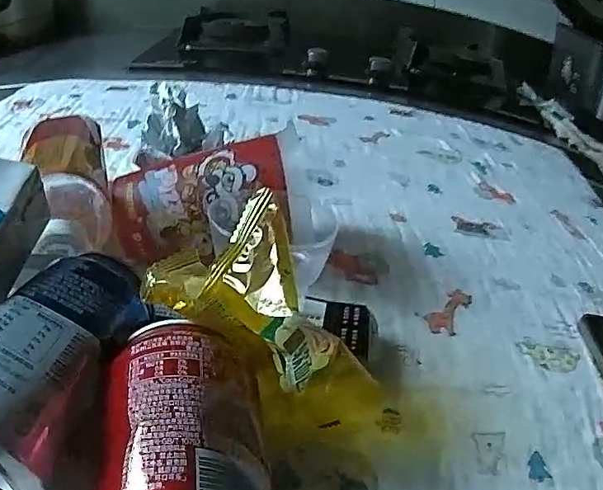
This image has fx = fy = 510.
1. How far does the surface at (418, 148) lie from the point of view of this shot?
about 54.7 centimeters
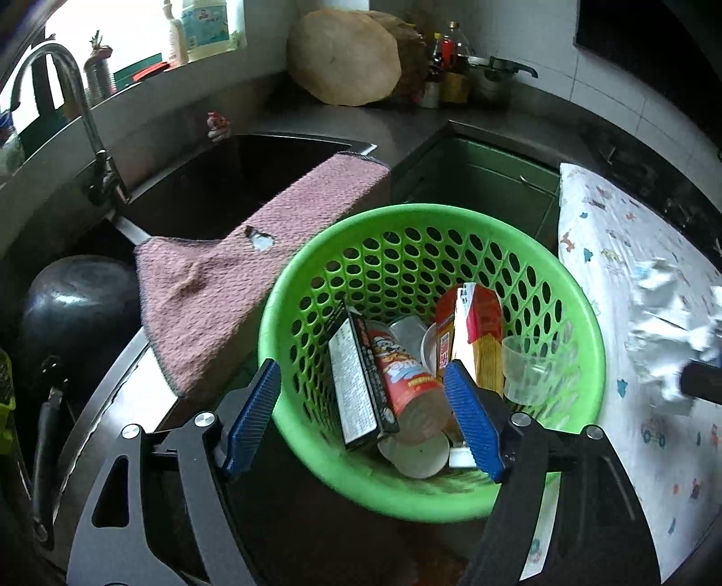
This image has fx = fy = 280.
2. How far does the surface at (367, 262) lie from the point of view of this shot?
about 28.5 centimeters
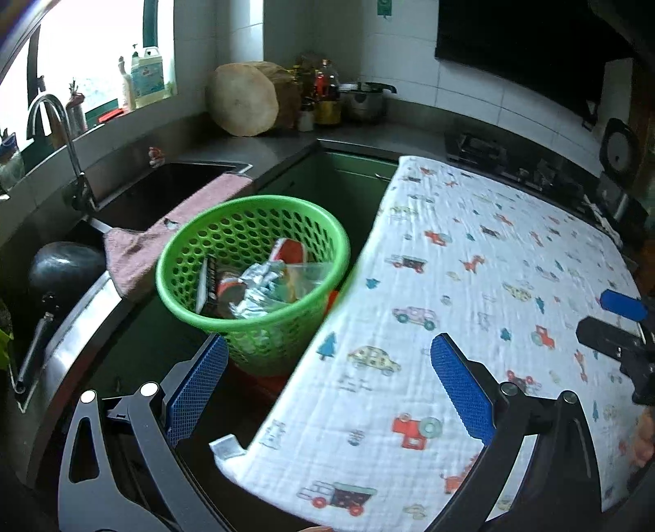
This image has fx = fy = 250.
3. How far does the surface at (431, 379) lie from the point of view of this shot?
about 21.3 centimeters
